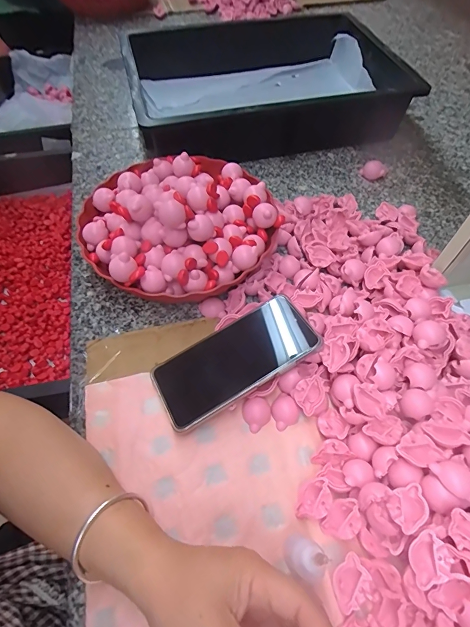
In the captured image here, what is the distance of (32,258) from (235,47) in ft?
1.937

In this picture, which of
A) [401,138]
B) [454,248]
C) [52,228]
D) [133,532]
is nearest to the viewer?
[133,532]

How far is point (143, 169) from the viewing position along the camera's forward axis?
47.6 centimetres

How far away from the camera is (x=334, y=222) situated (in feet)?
1.630

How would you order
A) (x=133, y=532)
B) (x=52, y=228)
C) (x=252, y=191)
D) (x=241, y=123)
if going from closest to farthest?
(x=133, y=532)
(x=252, y=191)
(x=241, y=123)
(x=52, y=228)

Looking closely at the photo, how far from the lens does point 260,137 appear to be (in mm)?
551

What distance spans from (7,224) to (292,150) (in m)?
0.620

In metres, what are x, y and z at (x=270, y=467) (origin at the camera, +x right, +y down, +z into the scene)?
(0.033, 0.141, 0.335)

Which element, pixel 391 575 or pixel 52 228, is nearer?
pixel 391 575

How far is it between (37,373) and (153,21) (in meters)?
0.794

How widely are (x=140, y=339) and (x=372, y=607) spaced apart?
0.313m

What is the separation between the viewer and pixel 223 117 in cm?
48.6

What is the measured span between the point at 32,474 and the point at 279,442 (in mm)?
209

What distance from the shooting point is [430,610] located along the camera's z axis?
25.9 centimetres

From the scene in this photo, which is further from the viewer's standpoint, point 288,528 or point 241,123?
point 241,123

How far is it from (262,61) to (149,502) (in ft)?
2.793

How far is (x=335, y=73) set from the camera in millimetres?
719

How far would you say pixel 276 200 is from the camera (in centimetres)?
53.2

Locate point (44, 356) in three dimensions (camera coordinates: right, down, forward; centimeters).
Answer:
(-33.8, 7.7, 65.0)

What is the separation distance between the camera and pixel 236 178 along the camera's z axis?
46.5 cm

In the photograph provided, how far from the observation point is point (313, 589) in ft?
0.932

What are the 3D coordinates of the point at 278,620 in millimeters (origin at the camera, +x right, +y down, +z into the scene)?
(29, 206, 244)

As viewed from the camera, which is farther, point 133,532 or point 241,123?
point 241,123
